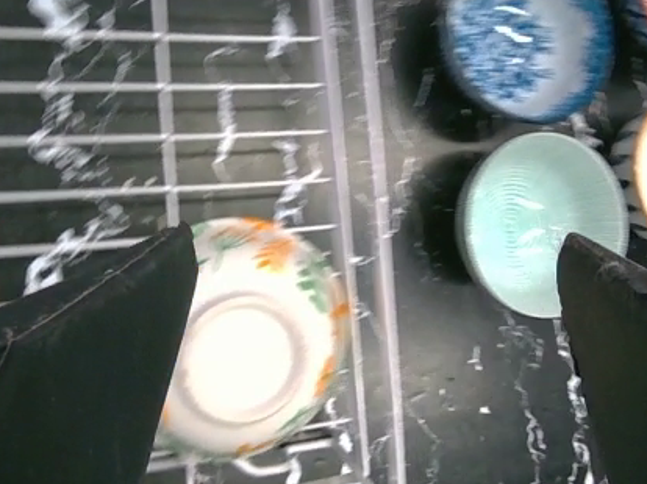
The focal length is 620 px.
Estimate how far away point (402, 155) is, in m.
0.401
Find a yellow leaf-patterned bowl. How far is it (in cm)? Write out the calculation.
Location: (269, 323)
Opposite edges: (241, 457), (279, 227)
Apparent size = √((279 − 241)² + (457 − 227)²) = 233 px
Real size ≈ 10.5 cm
Depth = focal length × real size / apparent size = 620 × 10.5 / 233 = 27.9 cm
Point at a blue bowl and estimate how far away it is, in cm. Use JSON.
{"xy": [525, 35], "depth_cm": 42.4}
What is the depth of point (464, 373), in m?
0.401
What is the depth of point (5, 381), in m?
0.075
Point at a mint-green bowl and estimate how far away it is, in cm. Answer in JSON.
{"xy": [543, 188], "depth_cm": 39.8}
